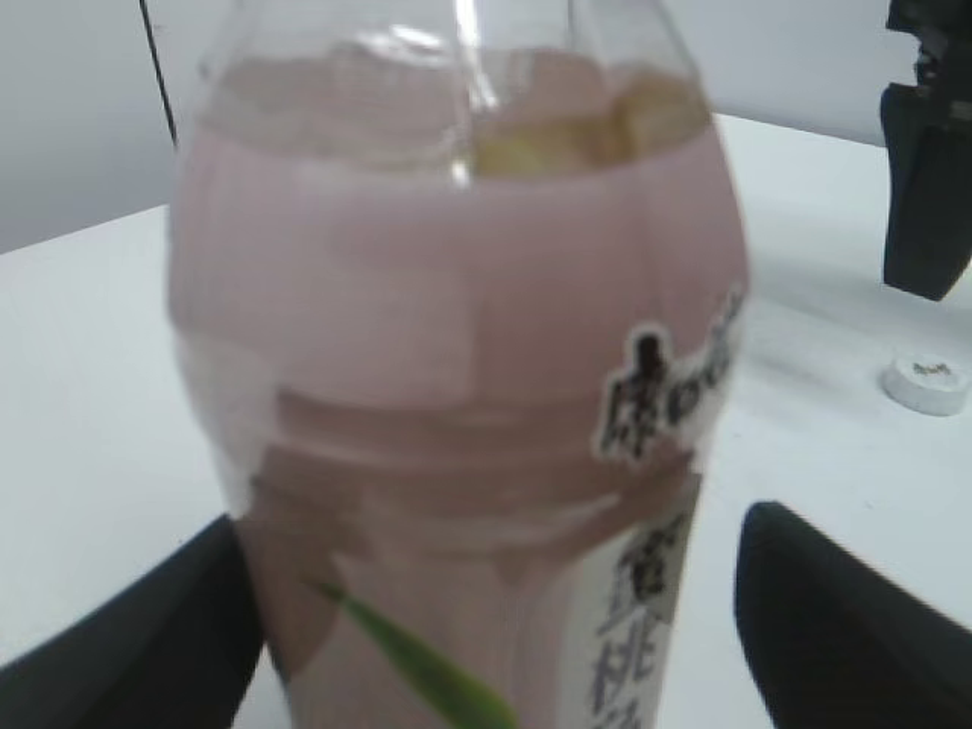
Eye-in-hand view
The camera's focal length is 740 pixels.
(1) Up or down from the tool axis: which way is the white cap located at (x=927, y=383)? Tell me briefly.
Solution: Move down.
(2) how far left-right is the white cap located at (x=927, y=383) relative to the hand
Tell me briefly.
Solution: Estimate: 16.7 centimeters right.
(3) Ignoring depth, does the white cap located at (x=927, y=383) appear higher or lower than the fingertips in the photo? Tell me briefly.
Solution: In the photo, the white cap located at (x=927, y=383) appears higher than the fingertips.
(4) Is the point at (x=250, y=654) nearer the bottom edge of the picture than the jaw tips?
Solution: Yes.
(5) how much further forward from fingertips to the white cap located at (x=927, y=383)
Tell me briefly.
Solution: 16.8 centimeters or so.
